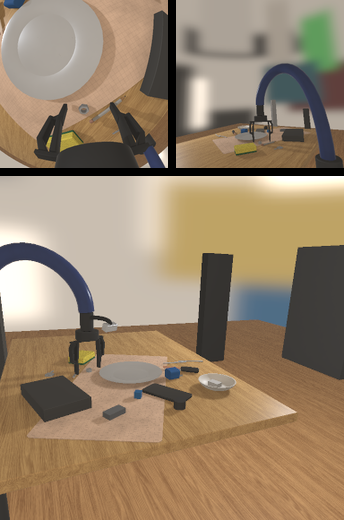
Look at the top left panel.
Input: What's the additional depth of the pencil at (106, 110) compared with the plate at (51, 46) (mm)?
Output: It's 41 mm farther away.
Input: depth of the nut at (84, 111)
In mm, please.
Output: The nut at (84, 111) sits about 191 mm away.
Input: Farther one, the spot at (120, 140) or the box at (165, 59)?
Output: The spot at (120, 140) sits farther back.
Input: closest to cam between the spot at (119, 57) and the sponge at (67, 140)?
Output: The spot at (119, 57) is the nearer one.
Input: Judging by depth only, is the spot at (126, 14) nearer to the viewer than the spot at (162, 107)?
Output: Yes.
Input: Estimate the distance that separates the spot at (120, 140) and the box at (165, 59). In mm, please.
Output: I'd say 263 mm.
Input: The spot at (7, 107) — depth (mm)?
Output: Close to 195 mm.
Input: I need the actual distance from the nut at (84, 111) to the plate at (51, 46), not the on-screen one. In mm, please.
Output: Looks like 147 mm.
